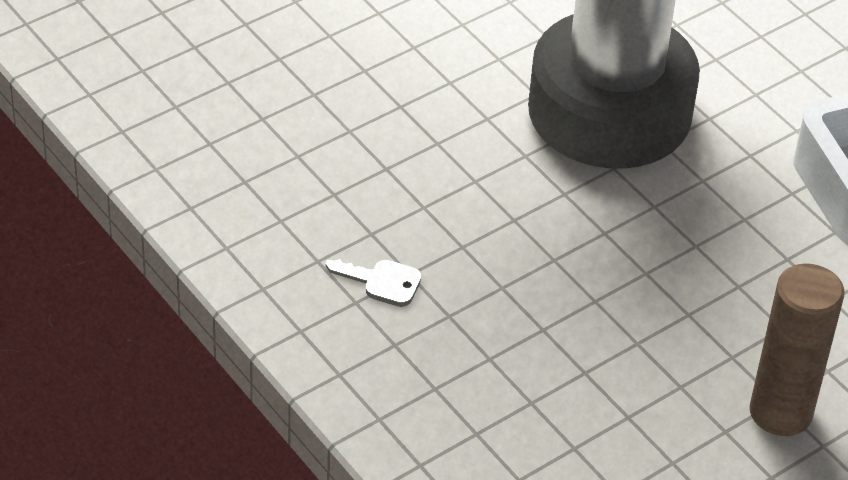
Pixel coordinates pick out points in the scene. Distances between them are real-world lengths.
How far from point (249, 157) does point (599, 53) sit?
157mm

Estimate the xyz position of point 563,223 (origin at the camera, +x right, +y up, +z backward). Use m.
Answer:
(0.059, 0.007, -1.052)

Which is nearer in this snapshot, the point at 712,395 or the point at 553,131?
the point at 712,395

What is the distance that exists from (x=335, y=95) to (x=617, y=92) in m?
0.128

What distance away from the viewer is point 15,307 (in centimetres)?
217.0

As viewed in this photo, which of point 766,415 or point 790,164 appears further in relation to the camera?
point 790,164

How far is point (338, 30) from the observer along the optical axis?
1.126m

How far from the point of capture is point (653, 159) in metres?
1.071

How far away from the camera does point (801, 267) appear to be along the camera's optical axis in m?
0.938

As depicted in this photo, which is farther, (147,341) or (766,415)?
(147,341)

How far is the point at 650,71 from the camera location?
3.455ft

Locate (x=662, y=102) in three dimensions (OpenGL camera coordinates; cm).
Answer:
(10.1, 5.8, -105.4)

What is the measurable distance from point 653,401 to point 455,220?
0.403ft

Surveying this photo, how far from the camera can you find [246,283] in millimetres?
1021

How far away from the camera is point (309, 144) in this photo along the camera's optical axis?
107.7 cm

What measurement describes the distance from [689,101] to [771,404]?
0.516ft

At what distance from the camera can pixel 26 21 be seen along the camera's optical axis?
1.121 meters

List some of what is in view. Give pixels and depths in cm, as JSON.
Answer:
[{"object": "key", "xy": [382, 280], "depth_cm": 102.1}]
